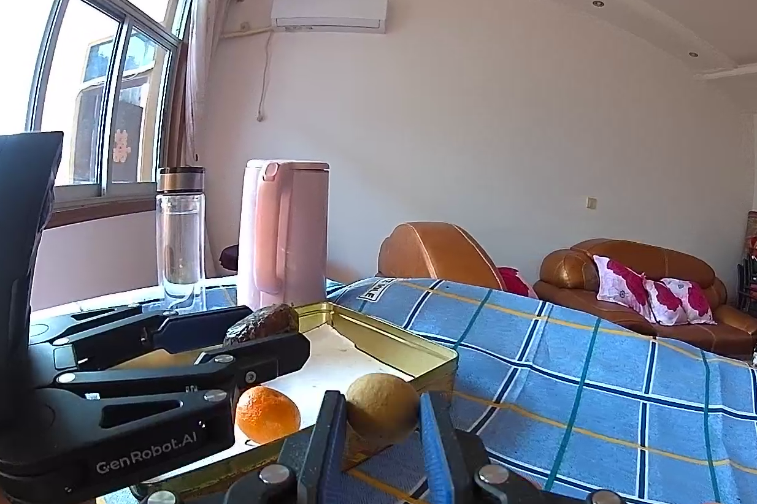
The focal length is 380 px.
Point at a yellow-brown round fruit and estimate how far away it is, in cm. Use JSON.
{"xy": [383, 403], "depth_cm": 12.0}
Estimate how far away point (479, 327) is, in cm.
46.0
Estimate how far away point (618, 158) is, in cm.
244.3
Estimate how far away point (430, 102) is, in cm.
231.2
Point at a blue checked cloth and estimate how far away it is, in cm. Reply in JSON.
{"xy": [581, 403], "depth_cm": 33.8}
